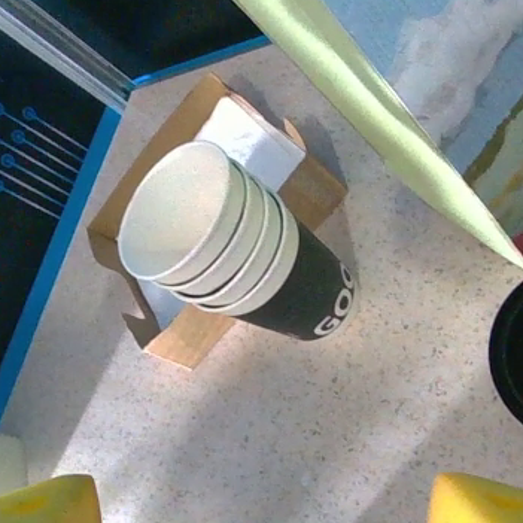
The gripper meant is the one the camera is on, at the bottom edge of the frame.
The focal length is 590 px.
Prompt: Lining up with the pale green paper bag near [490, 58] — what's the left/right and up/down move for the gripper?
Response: Needs 0.093 metres right and 0.052 metres up to point at the pale green paper bag near [490, 58].

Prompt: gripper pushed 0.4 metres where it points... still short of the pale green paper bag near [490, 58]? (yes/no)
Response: No

